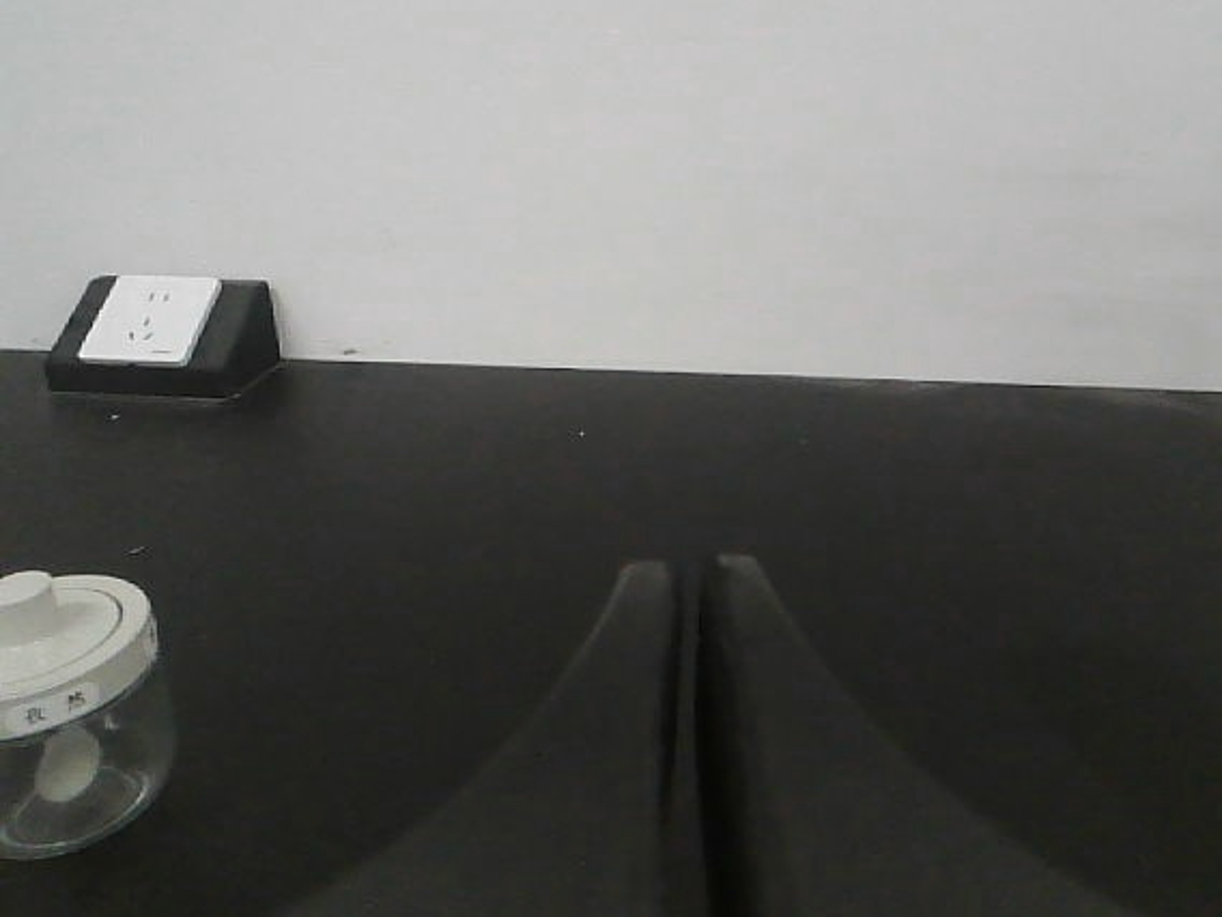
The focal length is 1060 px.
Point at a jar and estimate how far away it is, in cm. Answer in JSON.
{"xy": [89, 739], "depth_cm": 39.3}
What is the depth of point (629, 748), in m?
0.080
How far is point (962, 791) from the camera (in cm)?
44.8
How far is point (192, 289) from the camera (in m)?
0.863
